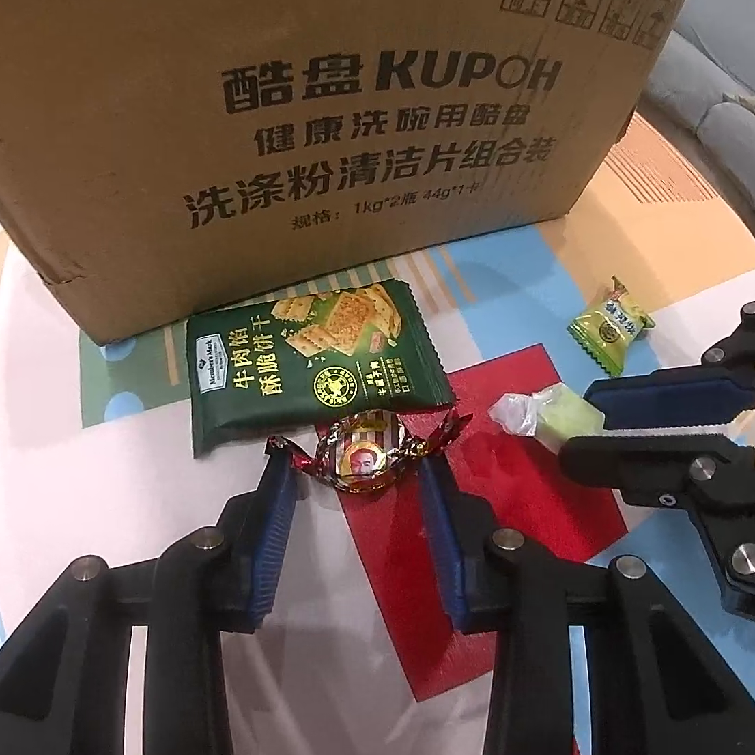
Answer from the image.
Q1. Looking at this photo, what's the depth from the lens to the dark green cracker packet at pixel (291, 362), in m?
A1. 0.136 m

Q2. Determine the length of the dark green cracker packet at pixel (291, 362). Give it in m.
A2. 0.084 m

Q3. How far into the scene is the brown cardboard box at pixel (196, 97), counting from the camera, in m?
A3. 0.076 m

